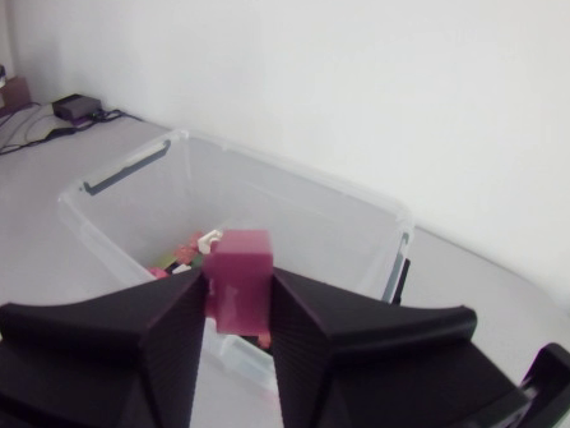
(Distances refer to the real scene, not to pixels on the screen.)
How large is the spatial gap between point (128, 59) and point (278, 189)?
2.336ft

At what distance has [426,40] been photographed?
342 millimetres

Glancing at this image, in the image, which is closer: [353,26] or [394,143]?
[353,26]

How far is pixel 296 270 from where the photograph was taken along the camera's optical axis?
1.125ft

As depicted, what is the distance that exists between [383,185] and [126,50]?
2.517ft

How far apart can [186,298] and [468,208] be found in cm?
52.4

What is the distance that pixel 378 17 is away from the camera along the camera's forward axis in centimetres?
35.7

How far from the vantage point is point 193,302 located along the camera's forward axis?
0.077 m

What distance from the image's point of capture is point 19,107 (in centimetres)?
127.3

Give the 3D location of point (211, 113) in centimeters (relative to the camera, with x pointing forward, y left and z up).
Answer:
(63.1, 16.8, 23.5)

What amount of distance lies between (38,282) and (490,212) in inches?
29.52

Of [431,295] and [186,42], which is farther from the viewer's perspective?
[186,42]

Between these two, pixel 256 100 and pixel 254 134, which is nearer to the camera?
pixel 256 100

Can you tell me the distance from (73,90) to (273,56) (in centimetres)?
100.4

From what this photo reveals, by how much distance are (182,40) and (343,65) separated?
382 millimetres

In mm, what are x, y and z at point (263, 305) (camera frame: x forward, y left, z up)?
(96, 7, -32)

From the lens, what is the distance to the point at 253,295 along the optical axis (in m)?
0.095

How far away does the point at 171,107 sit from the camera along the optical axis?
68.6 centimetres

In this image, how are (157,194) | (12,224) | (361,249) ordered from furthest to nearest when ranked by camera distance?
(12,224) → (157,194) → (361,249)

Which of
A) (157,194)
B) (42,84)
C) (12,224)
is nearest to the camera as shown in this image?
(157,194)

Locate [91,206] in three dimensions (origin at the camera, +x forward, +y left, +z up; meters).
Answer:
(0.245, 0.194, 0.005)

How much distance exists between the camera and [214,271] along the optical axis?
0.303 feet

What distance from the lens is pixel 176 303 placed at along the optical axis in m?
0.060
